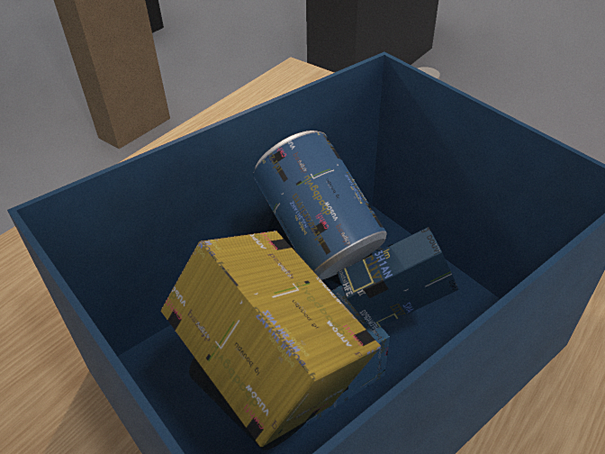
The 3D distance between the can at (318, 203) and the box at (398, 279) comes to 9.6 cm.
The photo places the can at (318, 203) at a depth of 45.5 cm.
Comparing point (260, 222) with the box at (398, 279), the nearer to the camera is the box at (398, 279).
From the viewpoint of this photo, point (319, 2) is 231.2 cm away.
